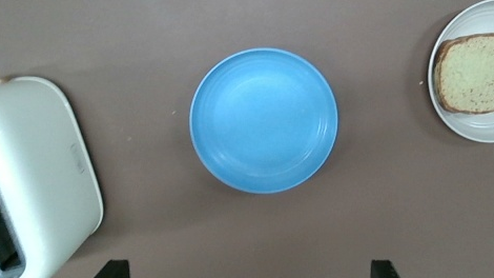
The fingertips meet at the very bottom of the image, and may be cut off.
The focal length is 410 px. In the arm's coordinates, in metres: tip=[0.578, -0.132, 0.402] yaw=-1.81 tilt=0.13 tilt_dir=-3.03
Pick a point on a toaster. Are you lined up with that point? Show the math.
Toaster: pixel (14, 159)
Where the gripper would land: (256, 98)
Gap right in the image: about -0.245 m
Gap up in the image: about -0.029 m
Image right, in the arm's axes = (cos(yaw), sin(yaw)) = (cos(-1.81), sin(-1.81)) = (-0.237, -0.972)
Image up, in the arm's axes = (-sin(yaw), cos(yaw)) = (0.972, -0.237)
Move = gap right * image right + gap up * image up = -0.245 * (-0.237, -0.972) + (-0.029) * (0.972, -0.237) = (0.030, 0.245) m
Goal = tip + move = (0.578, -0.132) + (0.030, 0.245) = (0.608, 0.113) m
Distance to move = sqrt(0.030^2 + 0.245^2) = 0.247 m
Lined up (within 0.02 m)? 0.247 >= 0.02, so no
